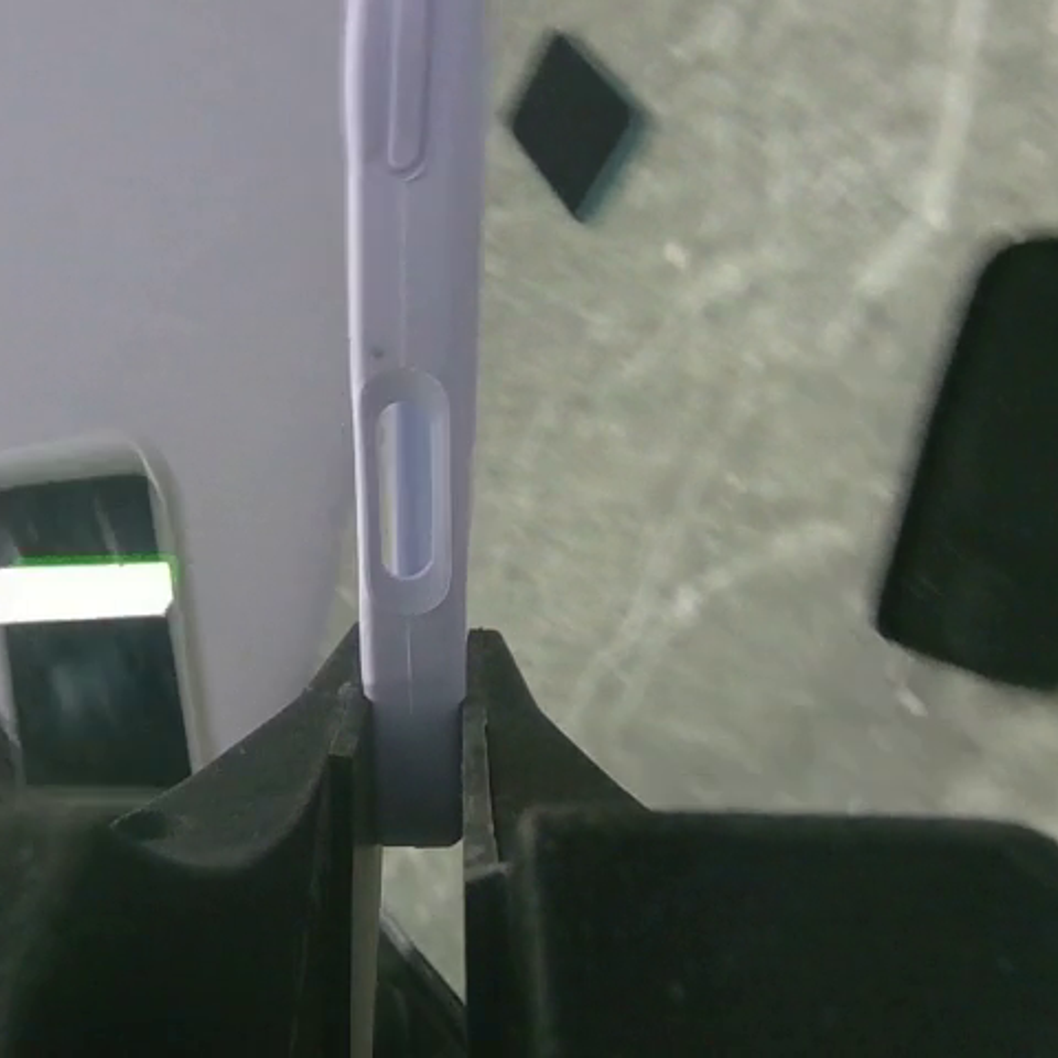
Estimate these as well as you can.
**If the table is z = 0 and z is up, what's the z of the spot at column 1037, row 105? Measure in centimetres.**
About 0.0 centimeters

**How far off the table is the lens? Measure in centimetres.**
About 32.7 centimeters

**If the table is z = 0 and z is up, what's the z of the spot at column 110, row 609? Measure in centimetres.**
About 27.1 centimeters

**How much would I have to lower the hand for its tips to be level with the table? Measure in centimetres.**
About 25.1 centimeters

